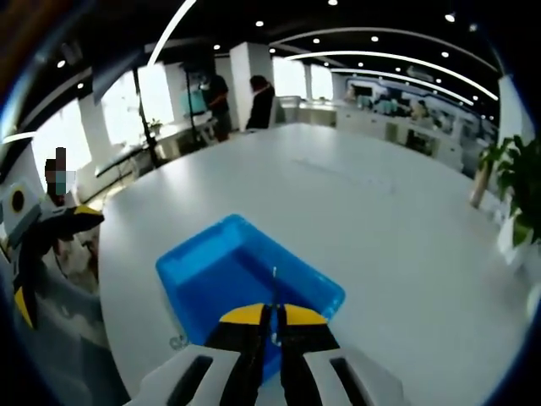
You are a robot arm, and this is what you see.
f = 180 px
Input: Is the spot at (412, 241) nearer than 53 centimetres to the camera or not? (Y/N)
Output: Y.
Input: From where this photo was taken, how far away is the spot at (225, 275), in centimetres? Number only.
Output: 21
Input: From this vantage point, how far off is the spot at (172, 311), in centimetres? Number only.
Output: 17
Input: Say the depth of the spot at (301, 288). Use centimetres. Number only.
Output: 17
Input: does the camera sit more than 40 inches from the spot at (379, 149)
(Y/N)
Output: N.
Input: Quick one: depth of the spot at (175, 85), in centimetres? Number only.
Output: 278
